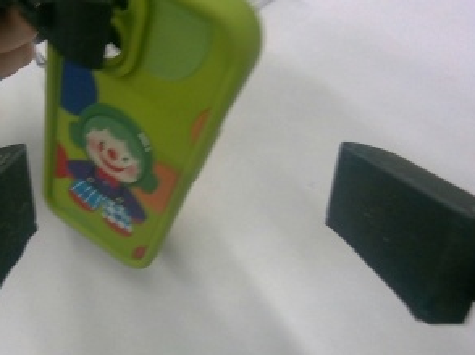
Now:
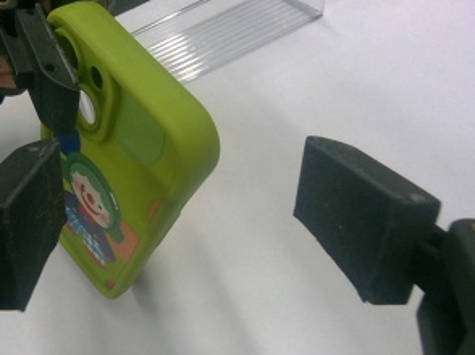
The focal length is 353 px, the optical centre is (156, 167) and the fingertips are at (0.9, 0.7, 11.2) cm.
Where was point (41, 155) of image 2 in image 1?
[1, 163]
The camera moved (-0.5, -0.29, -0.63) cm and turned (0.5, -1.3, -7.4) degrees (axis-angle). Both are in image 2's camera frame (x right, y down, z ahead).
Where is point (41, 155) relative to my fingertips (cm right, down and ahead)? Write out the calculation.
In image 1: (1, 163)
Lens distortion: small
Without the rotation = (1, 163) rotated by (-0.5, 1.3, 7.4) degrees = (12, 147)
Parallax in x = 12 - 41 = -29 px
Pixels from centre = 12 - 156 = -144 px
Depth = (focal length * move right - pixels from centre * move ahead) / parallax = (353 * (-0.5) - (-144) * (-0.63)) / (-29) = (-176.5 - 90.72) / (-29) = -267.22 / (-29) = 9.2 cm
Right of the camera = (x - centre x) * depth / focal length = (41 - 156) * 9.2 / 353 = -3.0 cm
Down from the camera = (y - centre y) * depth / focal length = (155 - 167) * 9.2 / 353 = -0.3 cm
Offset = (right, down, depth) - fingertips = (-3.0, -0.3, 9.2) - (0.9, 0.7, 11.2) = (-3.9, -1.0, -2.0) cm
Between the fingers? maybe
